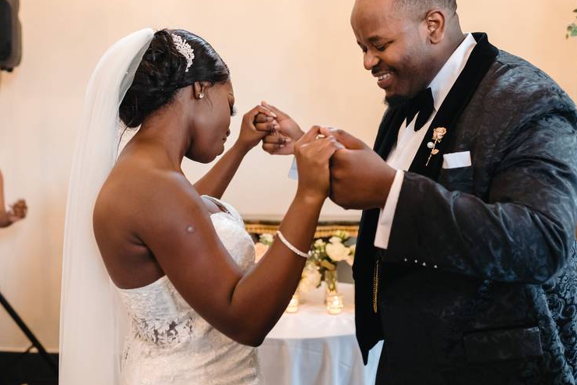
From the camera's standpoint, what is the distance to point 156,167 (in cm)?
183

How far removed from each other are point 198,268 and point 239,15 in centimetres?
382

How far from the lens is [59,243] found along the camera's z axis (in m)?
5.54

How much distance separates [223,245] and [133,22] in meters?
3.87

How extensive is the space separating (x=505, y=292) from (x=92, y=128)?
1.23 m

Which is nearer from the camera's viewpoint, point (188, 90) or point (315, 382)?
point (188, 90)

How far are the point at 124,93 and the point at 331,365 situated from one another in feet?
5.59

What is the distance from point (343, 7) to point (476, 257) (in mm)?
4022

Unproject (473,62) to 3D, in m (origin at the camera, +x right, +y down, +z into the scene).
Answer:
(0.46, -0.32, 1.73)

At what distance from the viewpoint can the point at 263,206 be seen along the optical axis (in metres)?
5.34

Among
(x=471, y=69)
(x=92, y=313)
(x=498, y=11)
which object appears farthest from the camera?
(x=498, y=11)

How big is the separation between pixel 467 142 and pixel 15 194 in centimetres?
464

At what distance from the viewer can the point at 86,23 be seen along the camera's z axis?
211 inches

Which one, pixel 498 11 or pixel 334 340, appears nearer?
pixel 334 340

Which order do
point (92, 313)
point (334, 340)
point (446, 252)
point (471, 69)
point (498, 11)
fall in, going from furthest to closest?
point (498, 11) → point (334, 340) → point (92, 313) → point (471, 69) → point (446, 252)

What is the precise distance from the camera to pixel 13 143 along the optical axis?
550 cm

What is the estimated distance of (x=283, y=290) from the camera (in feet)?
5.65

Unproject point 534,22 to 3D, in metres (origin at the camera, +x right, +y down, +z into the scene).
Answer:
(1.76, -1.21, 5.00)

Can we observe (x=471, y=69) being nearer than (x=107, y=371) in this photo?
Yes

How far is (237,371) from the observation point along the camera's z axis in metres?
2.04

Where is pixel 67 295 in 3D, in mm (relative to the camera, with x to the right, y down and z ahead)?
(-659, 308, 2150)

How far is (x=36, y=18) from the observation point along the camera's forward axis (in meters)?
5.43

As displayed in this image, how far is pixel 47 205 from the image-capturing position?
5.51 m
